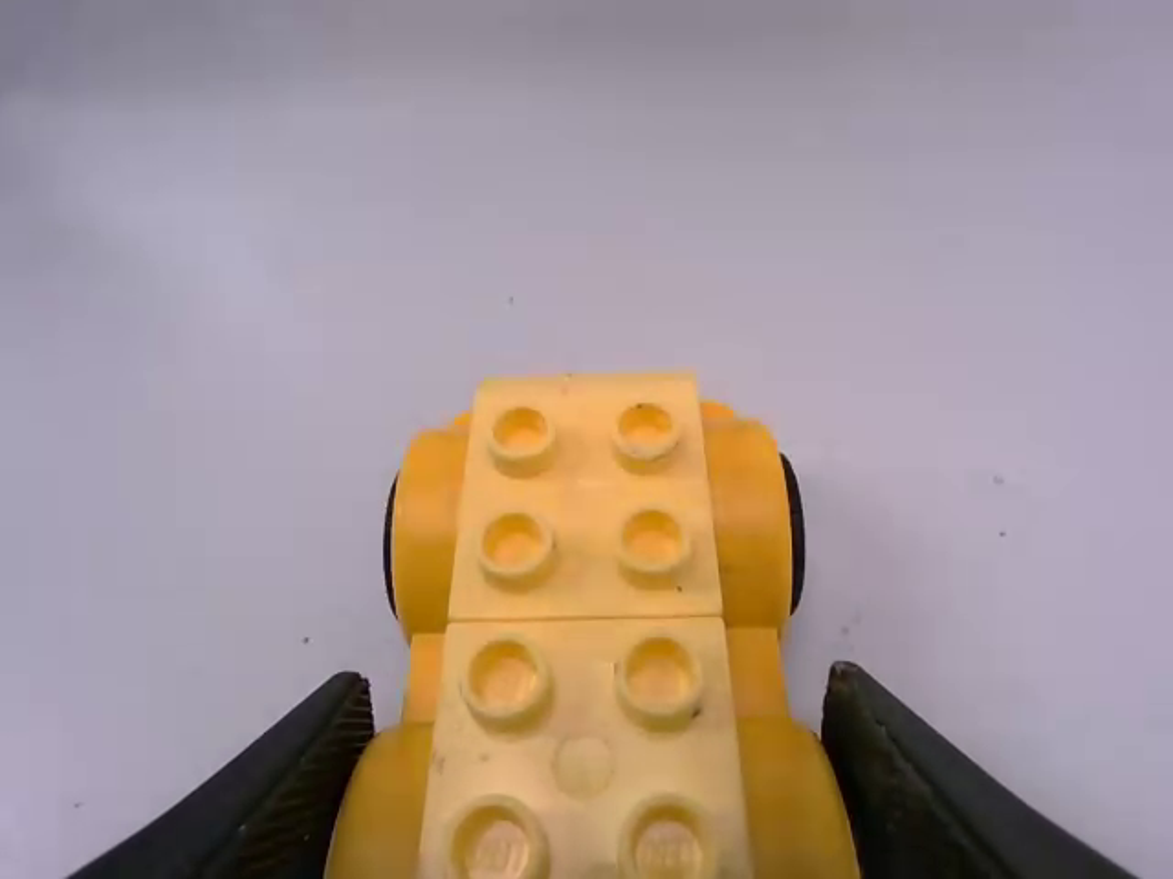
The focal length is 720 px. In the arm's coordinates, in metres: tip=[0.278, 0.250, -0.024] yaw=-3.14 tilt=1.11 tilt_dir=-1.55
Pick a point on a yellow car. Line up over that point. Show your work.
Yellow car: pixel (587, 548)
Where the gripper would land: (594, 711)
Offset right in the image ≈ 0.001 m
Offset up in the image ≈ 0.011 m
Image right, in the arm's axes = (cos(yaw), sin(yaw)) = (cos(-3.14), sin(-3.14)) = (-1.000, -0.002)
Image up, in the arm's axes = (-sin(yaw), cos(yaw)) = (0.002, -1.000)
Move = offset right · image right + offset up · image up = 0.001 · (-1.000, -0.002) + 0.011 · (0.002, -1.000) = (-0.001, -0.011) m
Target = tip + move = (0.278, 0.250) + (-0.001, -0.011) = (0.277, 0.239) m
Distance to move = √((-0.001)² + (-0.011)²) = 0.011 m
Lined up already (within 0.02 m)? 0.011 < 0.02, so yes
